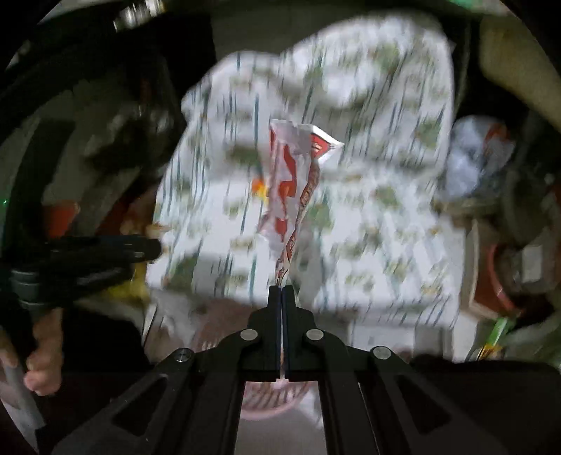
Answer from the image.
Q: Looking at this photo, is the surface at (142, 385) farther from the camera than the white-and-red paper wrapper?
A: No.
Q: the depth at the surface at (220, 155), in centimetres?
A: 38.7 cm.
